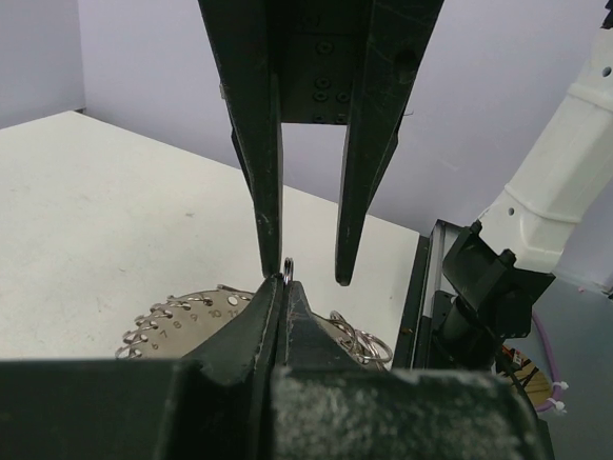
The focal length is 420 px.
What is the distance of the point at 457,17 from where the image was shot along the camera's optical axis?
1.890ft

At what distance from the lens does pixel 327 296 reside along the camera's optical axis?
50.1cm

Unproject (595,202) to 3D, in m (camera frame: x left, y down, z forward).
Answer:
(-0.426, -0.040, 0.613)

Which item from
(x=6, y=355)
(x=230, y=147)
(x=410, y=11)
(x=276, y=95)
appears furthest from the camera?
(x=230, y=147)

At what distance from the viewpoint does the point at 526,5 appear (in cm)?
54.6

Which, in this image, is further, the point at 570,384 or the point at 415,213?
the point at 415,213

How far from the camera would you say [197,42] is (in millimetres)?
711

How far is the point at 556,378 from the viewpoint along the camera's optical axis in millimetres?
465

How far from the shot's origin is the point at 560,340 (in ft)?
1.736

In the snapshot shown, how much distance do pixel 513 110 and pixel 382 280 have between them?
316mm

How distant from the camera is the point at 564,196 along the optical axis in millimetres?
330

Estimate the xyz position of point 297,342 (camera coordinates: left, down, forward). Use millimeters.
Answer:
(2, 24, 88)

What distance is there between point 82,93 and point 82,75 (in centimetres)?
3.5

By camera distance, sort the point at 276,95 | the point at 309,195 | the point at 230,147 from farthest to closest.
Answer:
the point at 230,147, the point at 309,195, the point at 276,95

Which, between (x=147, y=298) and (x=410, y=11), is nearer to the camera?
(x=410, y=11)

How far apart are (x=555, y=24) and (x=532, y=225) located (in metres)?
0.358

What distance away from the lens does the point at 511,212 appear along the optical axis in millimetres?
366

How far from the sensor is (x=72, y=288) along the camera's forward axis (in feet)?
1.385

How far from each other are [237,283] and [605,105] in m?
0.379

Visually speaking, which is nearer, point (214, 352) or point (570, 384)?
point (214, 352)

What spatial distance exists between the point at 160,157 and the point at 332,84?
61.1 centimetres

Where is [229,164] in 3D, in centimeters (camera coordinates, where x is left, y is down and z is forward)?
(14.9, -12.5, 79.6)

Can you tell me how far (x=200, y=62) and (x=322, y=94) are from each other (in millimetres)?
631
